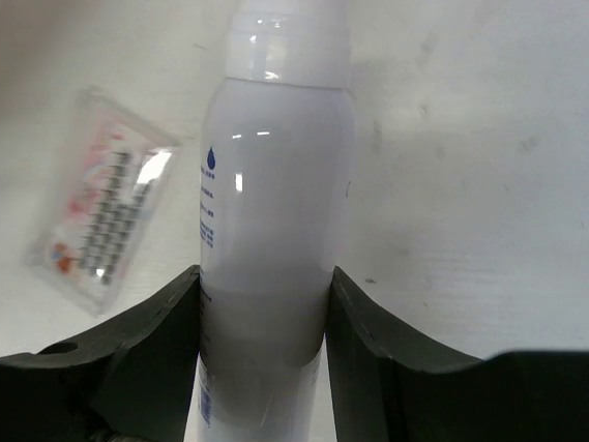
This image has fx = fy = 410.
The scene depth at the white bottle at <273, 213> is one hundred three millimetres.
The spot at pixel <72, 344> has a depth from the camera of seventy-five millimetres.
The spot at pixel <470, 299> appears at a camera distance of one hundred eighty-nine millimetres.
The distance between the lens and the spot at pixel <454, 46> is one hundred seventy-four millimetres.
